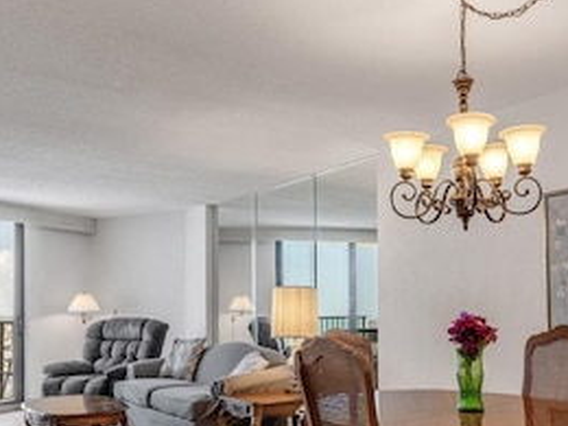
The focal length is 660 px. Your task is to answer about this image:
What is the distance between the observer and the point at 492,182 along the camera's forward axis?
8.31ft

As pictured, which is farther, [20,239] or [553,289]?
[20,239]

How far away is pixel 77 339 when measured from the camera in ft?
27.8

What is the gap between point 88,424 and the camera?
4.82 m

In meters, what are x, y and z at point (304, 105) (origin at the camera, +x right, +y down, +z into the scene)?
(0.14, -0.63, 4.18)

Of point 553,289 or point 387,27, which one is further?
point 553,289

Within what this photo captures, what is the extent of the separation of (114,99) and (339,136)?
158 cm

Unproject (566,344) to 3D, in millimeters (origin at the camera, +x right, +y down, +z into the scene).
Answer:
(1259, 581, 2797)

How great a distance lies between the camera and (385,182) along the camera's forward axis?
16.7 ft

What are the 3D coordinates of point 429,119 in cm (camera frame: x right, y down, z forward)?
(95, -59, 435)

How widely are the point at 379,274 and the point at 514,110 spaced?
1.61m

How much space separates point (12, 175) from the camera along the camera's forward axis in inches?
247

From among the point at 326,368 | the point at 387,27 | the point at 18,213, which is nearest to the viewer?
the point at 326,368

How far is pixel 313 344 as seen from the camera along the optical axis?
2.17 m

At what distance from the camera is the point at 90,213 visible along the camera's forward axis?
8401mm

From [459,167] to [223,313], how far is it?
5.45 m

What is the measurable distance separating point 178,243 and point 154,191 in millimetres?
1381

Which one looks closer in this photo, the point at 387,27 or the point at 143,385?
the point at 387,27

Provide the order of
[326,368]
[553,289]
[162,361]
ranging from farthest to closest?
[162,361] → [553,289] → [326,368]

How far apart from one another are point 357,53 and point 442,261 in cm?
175

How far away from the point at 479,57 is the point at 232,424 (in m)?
3.14

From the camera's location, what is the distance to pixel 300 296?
4.77 m

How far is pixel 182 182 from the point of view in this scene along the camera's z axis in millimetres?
6529
